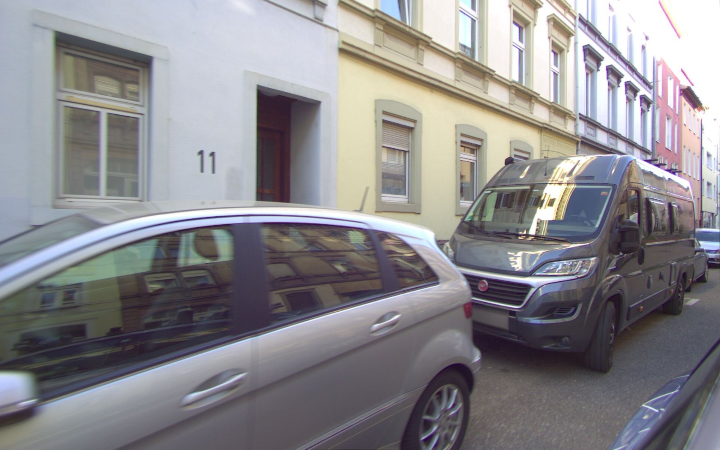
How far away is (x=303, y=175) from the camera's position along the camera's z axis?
688cm

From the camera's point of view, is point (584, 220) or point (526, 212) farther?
point (526, 212)

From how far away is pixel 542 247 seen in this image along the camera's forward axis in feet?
13.0

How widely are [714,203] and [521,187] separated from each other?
42975 millimetres

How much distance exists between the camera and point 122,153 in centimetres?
511

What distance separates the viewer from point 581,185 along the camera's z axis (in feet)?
15.3

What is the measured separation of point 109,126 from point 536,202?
6119mm

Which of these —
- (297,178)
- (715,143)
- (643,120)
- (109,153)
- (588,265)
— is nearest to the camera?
(588,265)

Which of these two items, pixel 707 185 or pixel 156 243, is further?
pixel 707 185

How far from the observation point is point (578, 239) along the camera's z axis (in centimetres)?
405

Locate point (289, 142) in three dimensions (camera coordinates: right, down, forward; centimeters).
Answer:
(-127, -145, 720)

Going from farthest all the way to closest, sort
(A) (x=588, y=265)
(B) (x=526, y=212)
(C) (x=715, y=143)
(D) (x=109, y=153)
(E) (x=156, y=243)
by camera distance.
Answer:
(C) (x=715, y=143)
(B) (x=526, y=212)
(D) (x=109, y=153)
(A) (x=588, y=265)
(E) (x=156, y=243)

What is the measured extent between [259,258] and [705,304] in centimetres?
872

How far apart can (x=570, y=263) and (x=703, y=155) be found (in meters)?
38.9

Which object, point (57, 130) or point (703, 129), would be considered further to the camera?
point (703, 129)

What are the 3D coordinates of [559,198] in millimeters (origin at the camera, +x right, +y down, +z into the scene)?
(4052, -426, 7390)

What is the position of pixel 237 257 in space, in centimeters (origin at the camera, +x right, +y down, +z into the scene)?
(-94, 29, 298)

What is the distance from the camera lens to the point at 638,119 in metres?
19.1

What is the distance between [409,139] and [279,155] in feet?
9.25

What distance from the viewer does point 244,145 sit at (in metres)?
5.54

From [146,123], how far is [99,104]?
54cm

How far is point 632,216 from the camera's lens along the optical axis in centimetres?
429

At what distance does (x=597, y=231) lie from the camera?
13.0 feet
